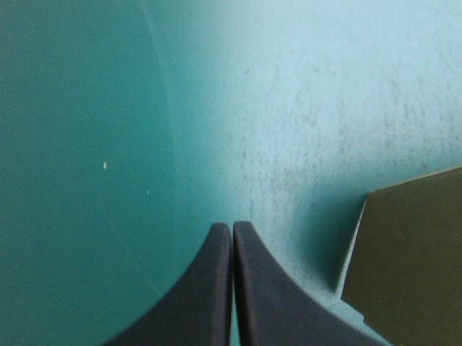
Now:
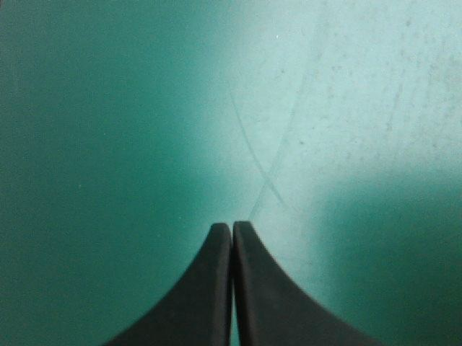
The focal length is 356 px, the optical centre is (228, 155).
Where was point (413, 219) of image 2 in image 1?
hidden
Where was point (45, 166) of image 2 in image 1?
out of view
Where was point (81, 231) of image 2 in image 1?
out of view
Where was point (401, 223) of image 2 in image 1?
hidden
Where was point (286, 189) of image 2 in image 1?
hidden
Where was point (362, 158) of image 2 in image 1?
hidden
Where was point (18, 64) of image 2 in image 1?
out of view
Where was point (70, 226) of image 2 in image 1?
out of view
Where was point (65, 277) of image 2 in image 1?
out of view
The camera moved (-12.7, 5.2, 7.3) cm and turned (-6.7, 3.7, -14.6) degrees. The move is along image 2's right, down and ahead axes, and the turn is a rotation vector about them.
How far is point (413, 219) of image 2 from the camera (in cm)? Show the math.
In image 1: hidden, so can't triangulate
Depth ≈ 25.9 cm
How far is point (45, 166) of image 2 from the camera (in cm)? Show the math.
In image 1: out of view, so can't triangulate
Depth ≈ 23.0 cm
